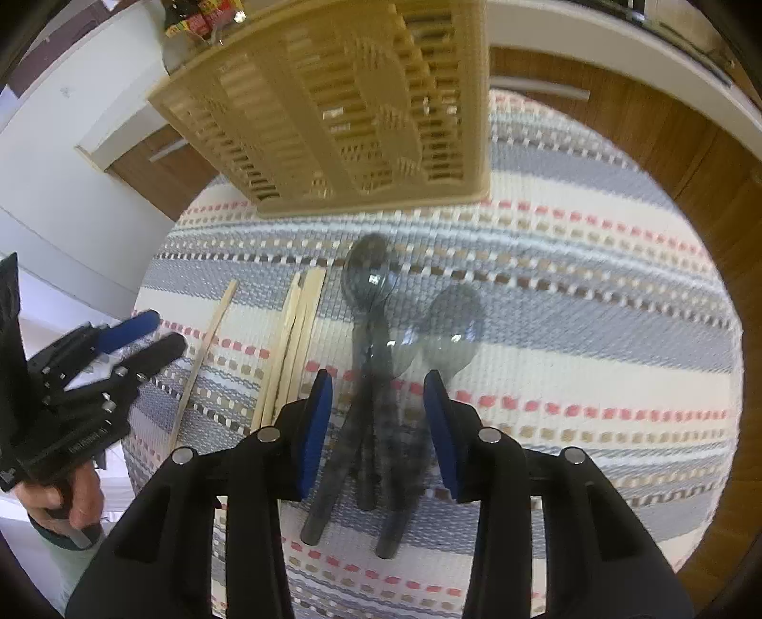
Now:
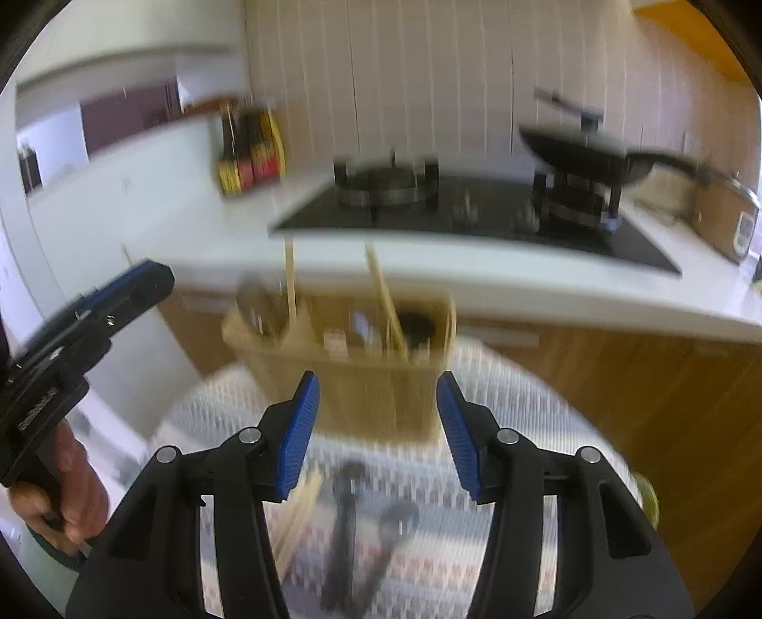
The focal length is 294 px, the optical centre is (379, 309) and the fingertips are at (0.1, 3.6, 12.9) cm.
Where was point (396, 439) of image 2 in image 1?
[428, 202]
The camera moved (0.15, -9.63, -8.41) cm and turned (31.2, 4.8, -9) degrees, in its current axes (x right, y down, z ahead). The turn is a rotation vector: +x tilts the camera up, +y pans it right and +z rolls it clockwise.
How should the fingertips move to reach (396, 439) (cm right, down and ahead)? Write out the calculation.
In image 1: (428, 202)
Lens distortion: too large to triangulate
Estimated depth ≈ 27.2 cm
Right of the camera ≈ 1.6 cm
Down from the camera ≈ 12.9 cm
Offset = (right, down, depth) − fingertips = (1.6, 12.9, 27.2) − (0.1, 3.6, 12.9) = (1.5, 9.3, 14.3) cm
Would the fingertips close on that exact spot? no
